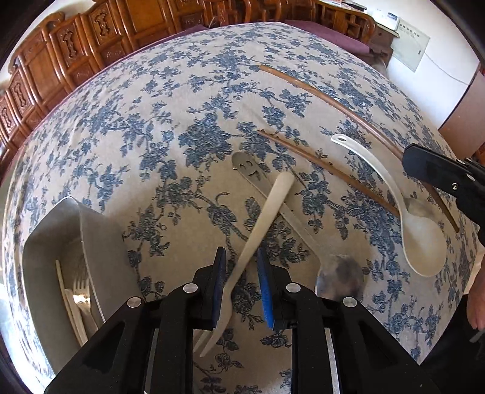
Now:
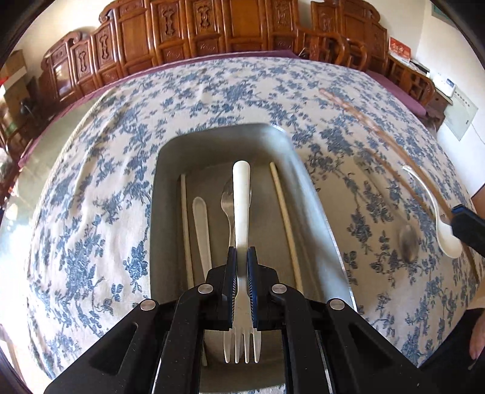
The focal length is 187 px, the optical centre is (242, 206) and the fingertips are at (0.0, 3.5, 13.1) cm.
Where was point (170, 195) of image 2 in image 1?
[52, 291]
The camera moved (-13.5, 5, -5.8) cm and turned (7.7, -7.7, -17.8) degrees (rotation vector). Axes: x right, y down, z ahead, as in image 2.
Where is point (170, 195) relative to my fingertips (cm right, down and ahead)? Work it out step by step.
In image 1: (52, 291)
Lens distortion: too large to triangulate
Estimated depth ≈ 16.8 cm
Right of the camera ≈ -6.8 cm
Down from the camera ≈ -1.0 cm
Offset = (right, down, depth) − fingertips = (-6.8, -1.0, 16.8) − (0.0, 3.5, 13.1) = (-6.8, -4.5, 3.7) cm
If I closed now, would that point be between the fingertips? no
